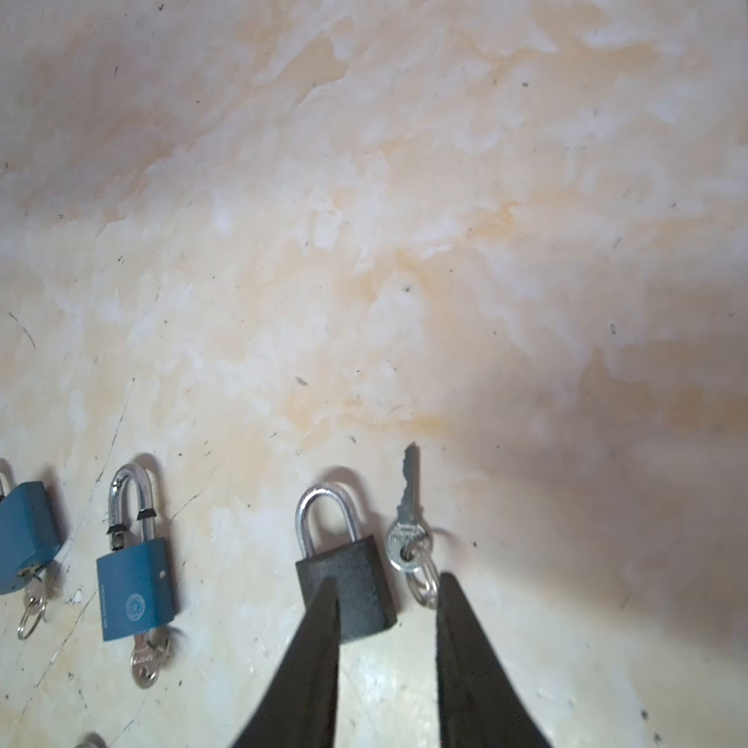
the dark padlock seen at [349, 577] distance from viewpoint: 14 cm.
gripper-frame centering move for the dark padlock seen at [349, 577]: 1 cm left, 4 cm down.
